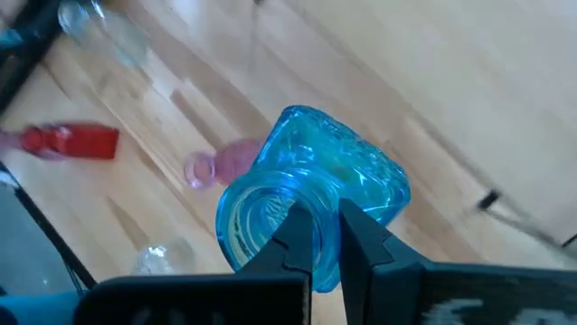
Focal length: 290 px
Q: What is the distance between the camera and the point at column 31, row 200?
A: 52.5 cm
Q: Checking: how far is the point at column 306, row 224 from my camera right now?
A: 8.3 cm
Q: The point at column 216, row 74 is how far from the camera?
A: 42.8 cm
